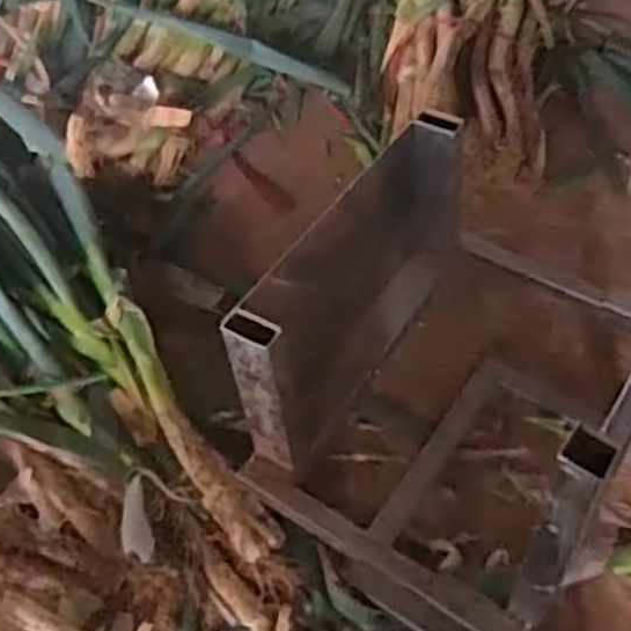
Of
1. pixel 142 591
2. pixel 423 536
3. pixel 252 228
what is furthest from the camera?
pixel 252 228

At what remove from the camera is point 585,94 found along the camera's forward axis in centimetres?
129.0

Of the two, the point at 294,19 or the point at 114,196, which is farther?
the point at 294,19

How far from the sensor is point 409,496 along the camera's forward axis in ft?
2.84

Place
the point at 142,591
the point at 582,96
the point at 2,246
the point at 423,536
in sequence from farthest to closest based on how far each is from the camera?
the point at 582,96 > the point at 2,246 > the point at 423,536 > the point at 142,591

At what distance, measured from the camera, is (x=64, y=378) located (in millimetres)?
913

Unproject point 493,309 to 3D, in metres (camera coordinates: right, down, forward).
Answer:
(0.223, -0.008, 1.031)

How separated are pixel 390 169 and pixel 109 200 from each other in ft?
1.57

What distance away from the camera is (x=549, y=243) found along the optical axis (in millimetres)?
1083

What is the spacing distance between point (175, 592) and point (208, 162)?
62.4cm

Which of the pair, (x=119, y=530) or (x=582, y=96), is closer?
(x=119, y=530)

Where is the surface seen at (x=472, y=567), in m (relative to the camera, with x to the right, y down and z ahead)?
(0.157, 0.250, 0.838)

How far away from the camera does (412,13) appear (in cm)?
124.6

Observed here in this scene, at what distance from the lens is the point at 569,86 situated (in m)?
1.30

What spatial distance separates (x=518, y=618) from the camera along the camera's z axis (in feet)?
2.00

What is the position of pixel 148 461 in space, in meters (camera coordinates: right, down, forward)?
(-0.175, 0.153, 0.887)

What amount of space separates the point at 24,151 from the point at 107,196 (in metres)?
0.12

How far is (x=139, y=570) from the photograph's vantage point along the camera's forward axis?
78.1cm

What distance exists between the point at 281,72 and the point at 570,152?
18.25 inches

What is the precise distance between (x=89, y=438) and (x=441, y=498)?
0.37m

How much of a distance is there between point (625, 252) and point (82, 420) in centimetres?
70.9

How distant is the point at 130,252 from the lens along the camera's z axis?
109.4 cm

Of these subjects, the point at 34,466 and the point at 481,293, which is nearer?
the point at 34,466
